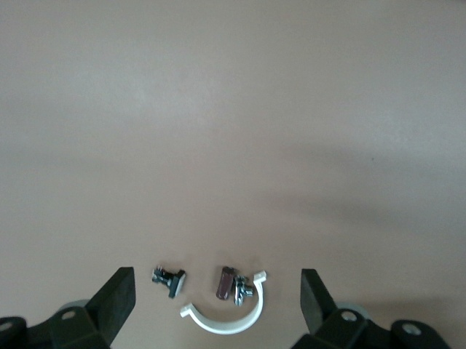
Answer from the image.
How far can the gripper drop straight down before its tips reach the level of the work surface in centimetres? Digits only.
38.7

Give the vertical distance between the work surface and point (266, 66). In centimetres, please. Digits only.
0.0

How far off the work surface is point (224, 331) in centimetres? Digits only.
2.0

